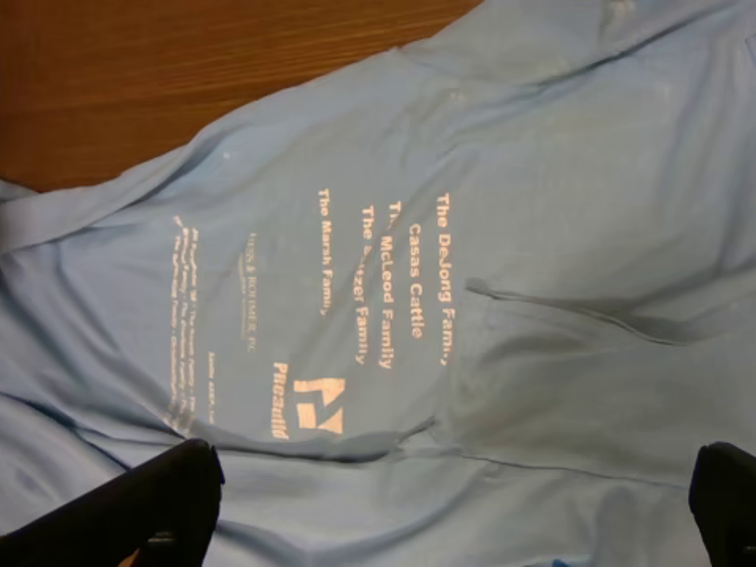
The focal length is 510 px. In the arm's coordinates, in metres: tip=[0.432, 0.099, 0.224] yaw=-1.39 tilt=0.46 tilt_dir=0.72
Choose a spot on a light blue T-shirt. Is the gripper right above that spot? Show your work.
Light blue T-shirt: at (482, 277)
Going straight down, the gripper lands at: (548, 324)
Error right in the picture ≈ -0.043 m
Error up in the picture ≈ 0.028 m
Picture right, in the arm's axes = (cos(yaw), sin(yaw)) = (cos(-1.39), sin(-1.39)) = (0.180, -0.984)
Picture up, in the arm's axes = (-sin(yaw), cos(yaw)) = (0.984, 0.180)
Move = error right · picture right + error up · picture up = -0.043 · (0.180, -0.984) + 0.028 · (0.984, 0.180) = (0.020, 0.047) m
New position = tip + move = (0.432, 0.099) + (0.020, 0.047) = (0.452, 0.146) m
Distance to move = √(0.020² + 0.047²) = 0.051 m
Lined up (within 0.02 m)? 0.051 ≥ 0.02, so no
